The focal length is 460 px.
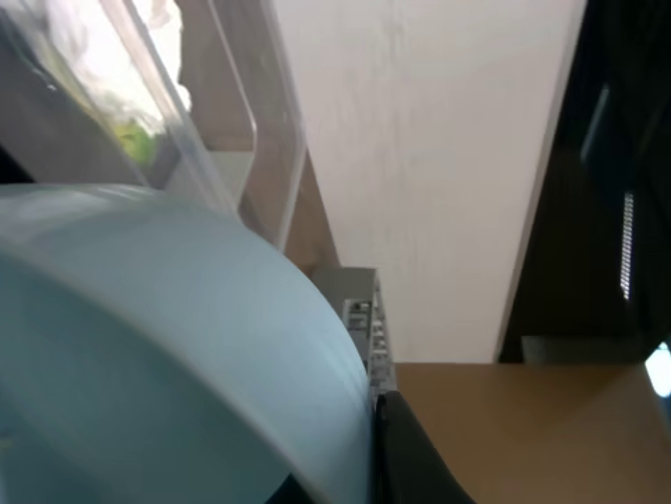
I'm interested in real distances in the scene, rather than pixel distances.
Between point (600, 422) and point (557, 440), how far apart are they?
0.409 ft

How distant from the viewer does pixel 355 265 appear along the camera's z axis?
92.8 centimetres

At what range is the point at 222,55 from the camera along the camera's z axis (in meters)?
0.27

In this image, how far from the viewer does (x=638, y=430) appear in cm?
107.7

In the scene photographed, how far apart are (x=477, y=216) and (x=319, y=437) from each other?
75.8 cm

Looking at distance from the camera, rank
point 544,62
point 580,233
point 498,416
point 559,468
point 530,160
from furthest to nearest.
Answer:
point 580,233 > point 498,416 > point 559,468 > point 530,160 > point 544,62

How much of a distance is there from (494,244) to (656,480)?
2.438 ft

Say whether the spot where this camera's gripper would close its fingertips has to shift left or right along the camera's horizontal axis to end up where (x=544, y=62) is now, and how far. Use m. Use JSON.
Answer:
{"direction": "right", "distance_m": 0.254}

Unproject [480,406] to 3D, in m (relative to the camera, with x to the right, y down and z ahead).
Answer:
(0.388, 0.413, 1.184)

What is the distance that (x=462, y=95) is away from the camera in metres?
0.60

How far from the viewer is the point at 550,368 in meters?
1.21

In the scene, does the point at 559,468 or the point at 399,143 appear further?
the point at 559,468

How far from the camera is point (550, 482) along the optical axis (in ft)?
3.45

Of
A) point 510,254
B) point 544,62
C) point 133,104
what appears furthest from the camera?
point 510,254

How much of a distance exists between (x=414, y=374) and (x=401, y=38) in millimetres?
959

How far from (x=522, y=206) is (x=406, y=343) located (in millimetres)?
557

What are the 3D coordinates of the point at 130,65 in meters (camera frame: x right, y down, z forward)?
(-0.104, -0.095, 0.238)

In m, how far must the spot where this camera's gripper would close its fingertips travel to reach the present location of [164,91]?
0.23

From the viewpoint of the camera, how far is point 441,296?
3.259 feet

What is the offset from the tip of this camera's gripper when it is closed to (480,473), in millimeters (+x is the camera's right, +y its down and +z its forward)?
(352, 514, 997)

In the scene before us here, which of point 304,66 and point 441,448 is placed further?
point 441,448

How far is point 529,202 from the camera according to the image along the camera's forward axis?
73.9 centimetres

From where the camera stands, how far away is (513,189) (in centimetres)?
72.2

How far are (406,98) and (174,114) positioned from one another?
0.41 metres

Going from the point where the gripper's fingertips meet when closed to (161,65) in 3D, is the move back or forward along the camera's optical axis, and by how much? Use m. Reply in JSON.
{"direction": "forward", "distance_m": 0.159}

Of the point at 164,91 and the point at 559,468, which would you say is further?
the point at 559,468

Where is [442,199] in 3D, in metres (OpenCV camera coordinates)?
(0.181, -0.088, 0.756)
